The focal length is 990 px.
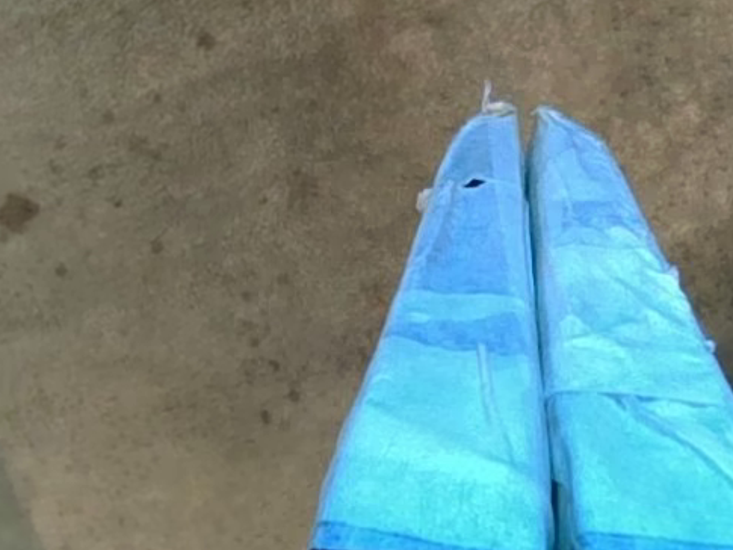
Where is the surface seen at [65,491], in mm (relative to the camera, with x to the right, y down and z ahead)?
(-172, 123, 580)

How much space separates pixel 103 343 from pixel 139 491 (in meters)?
0.091

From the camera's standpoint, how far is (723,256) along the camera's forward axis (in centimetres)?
50.5

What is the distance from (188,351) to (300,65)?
170mm

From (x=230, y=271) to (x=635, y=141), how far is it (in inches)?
8.80

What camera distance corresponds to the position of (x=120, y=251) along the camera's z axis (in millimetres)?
530

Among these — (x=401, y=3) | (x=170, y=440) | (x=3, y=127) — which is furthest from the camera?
(x=170, y=440)

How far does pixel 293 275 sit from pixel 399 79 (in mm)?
120

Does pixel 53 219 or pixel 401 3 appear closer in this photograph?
pixel 401 3

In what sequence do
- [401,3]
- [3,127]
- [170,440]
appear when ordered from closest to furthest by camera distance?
[401,3] < [3,127] < [170,440]

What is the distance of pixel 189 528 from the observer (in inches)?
22.90

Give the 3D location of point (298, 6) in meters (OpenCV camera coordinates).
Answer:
(-0.035, -0.134, 0.481)

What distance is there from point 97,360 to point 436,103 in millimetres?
235

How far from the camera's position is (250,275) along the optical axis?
52.9 centimetres

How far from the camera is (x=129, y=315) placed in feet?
1.778

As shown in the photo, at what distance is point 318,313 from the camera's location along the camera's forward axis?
21.01 inches

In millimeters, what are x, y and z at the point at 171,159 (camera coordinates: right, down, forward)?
(-102, -61, 511)

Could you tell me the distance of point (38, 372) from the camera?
558mm

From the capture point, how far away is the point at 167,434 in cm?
56.4

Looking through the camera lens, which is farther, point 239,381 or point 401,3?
point 239,381

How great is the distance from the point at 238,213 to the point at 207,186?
21 millimetres

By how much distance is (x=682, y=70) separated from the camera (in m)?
0.475
